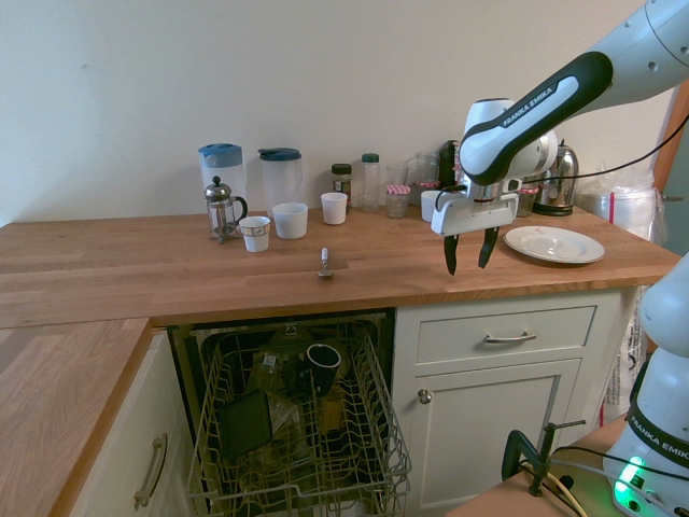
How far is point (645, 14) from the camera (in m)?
0.523
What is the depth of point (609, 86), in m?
0.549
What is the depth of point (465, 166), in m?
0.711
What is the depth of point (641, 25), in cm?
52.1
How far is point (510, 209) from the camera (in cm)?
90.0
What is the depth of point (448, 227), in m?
0.847
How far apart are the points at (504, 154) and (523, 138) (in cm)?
3.8
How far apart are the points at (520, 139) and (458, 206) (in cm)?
21.8
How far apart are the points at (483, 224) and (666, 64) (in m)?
0.414
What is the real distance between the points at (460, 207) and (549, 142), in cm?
19.2
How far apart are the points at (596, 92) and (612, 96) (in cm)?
2.3
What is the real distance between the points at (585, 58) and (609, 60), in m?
0.028
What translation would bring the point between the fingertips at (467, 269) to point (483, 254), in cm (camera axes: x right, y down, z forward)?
3.6, -3.3, 0.3
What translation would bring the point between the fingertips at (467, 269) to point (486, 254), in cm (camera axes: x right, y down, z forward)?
3.9, -3.3, -0.3
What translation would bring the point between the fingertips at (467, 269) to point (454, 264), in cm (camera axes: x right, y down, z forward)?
-3.8, -1.2, -3.7
